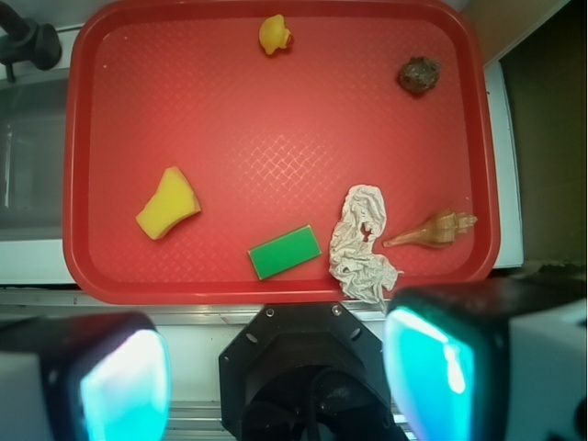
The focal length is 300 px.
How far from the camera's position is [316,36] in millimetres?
300

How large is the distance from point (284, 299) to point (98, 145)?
234 millimetres

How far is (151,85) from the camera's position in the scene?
295 millimetres

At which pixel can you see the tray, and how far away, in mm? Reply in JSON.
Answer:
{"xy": [91, 138], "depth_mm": 291}

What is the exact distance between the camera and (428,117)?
0.981ft

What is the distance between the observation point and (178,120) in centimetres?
29.4

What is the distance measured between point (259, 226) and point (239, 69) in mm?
156

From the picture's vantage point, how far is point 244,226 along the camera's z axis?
11.38 inches

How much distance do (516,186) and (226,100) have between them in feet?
1.055

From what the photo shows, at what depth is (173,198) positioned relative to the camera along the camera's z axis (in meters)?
0.277

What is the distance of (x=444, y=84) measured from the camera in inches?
11.87

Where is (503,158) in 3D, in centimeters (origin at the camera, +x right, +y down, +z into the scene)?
(24.4, -7.2, 31.4)

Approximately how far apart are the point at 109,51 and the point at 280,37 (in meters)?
0.177

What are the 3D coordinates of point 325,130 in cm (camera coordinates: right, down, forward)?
(4.5, -9.2, 29.4)

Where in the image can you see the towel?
[362,243]

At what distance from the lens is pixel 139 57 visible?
297 millimetres
